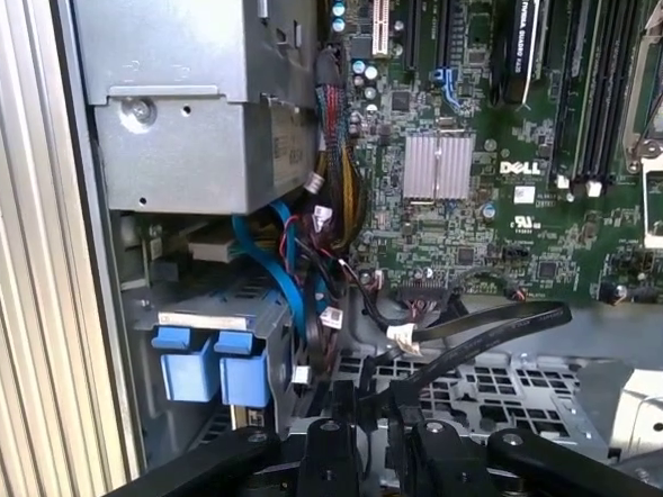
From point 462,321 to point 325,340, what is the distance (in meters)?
0.106

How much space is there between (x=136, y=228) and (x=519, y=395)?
26.9 cm

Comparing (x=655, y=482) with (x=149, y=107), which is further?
(x=655, y=482)

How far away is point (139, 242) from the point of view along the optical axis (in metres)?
0.215

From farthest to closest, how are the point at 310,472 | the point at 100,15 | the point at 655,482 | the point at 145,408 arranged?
the point at 655,482 > the point at 145,408 > the point at 100,15 > the point at 310,472

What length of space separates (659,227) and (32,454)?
0.603 metres

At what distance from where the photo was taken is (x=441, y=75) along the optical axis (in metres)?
0.276

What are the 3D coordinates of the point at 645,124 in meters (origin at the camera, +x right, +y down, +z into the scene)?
(0.198, -0.079, 0.278)

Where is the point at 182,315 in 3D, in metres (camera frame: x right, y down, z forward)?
(-0.070, 0.032, 0.210)

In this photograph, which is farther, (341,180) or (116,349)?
(341,180)

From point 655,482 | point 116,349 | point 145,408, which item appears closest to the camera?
point 116,349

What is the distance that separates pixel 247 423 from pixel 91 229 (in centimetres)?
12.0

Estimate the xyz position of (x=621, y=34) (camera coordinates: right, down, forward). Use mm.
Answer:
(173, -127, 263)

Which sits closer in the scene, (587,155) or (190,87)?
(190,87)

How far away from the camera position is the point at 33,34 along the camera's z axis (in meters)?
0.345

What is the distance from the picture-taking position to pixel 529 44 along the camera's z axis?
214 mm

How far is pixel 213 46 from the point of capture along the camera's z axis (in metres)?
0.166

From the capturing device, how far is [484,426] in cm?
27.2

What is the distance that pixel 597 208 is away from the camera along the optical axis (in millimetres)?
297

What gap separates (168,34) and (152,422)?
193 millimetres

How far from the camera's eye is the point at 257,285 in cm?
25.7

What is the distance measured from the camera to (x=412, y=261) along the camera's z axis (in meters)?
0.325

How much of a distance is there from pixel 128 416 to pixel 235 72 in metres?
0.169
